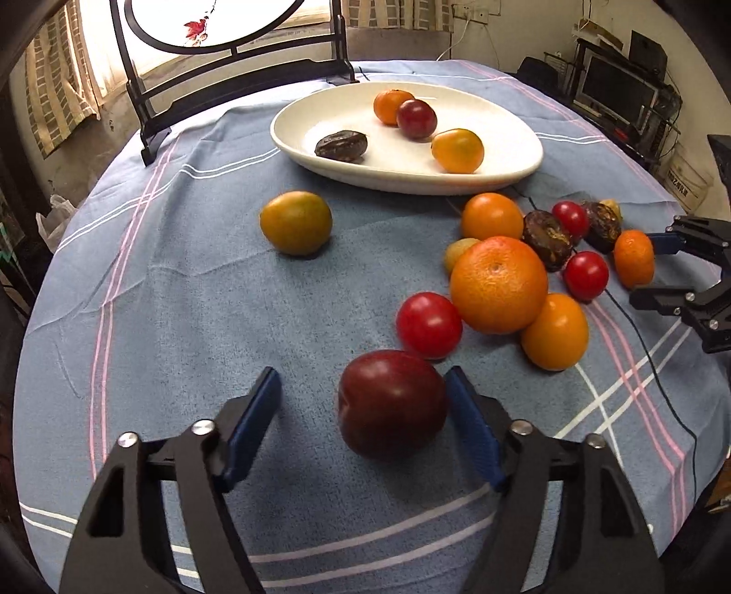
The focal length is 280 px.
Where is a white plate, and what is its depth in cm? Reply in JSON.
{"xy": [397, 163], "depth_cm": 20.7}
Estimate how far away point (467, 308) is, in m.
0.10
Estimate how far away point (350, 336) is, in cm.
13.2
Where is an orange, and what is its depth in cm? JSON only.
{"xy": [498, 283], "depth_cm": 9.7}
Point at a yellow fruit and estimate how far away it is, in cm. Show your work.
Position in the image: (295, 221)
Edges: (272, 244), (324, 200)
Apparent size = sqrt((324 - 272)^2 + (244 - 200)^2) = 68 px
Physical size ≈ 3.8 cm
Distance from the camera = focal length * physical size / apparent size = 280 * 3.8 / 68 = 15.6 cm
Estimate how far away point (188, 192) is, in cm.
20.8
